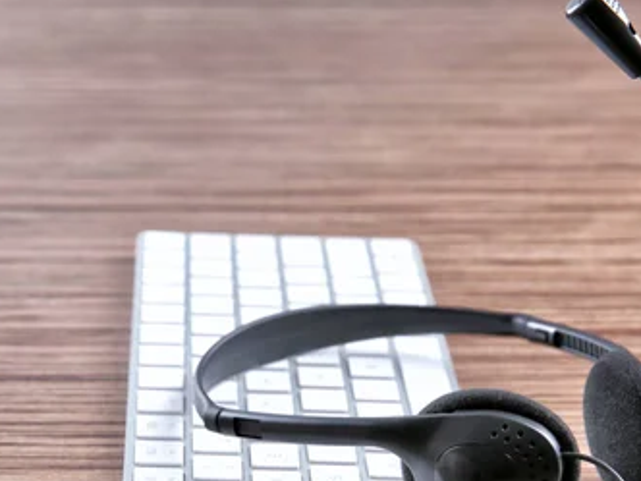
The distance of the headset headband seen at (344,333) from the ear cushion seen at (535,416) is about 136 millimeters.
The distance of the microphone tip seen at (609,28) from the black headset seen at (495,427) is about 133 millimeters.
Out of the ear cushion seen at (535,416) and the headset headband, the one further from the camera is the headset headband.
